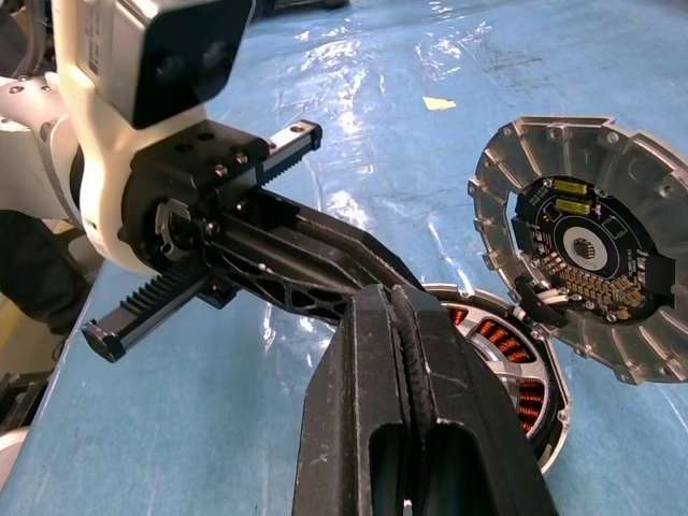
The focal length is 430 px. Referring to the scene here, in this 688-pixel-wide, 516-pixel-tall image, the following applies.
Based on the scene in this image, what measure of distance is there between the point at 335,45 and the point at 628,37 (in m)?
0.303

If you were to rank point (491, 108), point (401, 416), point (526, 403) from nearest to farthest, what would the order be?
point (401, 416)
point (526, 403)
point (491, 108)

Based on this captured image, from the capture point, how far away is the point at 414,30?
1.640 feet

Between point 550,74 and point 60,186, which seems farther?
point 550,74

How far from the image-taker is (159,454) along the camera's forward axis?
0.199 metres

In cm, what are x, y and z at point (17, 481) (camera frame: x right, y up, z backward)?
(-15.5, -10.5, -20.5)

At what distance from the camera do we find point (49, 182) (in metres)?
0.164

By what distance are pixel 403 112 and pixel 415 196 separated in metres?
0.119

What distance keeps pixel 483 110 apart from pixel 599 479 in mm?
283

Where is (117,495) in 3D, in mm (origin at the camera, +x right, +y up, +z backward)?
(-99, -104, -190)

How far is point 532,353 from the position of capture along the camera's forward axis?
0.539 ft

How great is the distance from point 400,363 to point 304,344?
16.0 centimetres

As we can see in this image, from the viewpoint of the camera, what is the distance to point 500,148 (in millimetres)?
136

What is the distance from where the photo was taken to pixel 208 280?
5.68 inches

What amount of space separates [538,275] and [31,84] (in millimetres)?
208

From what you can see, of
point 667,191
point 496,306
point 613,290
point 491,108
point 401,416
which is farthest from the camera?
point 491,108

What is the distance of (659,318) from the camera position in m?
0.119

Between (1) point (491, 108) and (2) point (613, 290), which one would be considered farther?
(1) point (491, 108)

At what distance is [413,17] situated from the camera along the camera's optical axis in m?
0.529

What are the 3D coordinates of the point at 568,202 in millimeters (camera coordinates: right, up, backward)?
(69, 18, -128)

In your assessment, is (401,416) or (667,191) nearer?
(401,416)

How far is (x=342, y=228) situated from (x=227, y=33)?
2.69 inches

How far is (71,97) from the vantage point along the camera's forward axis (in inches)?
4.76
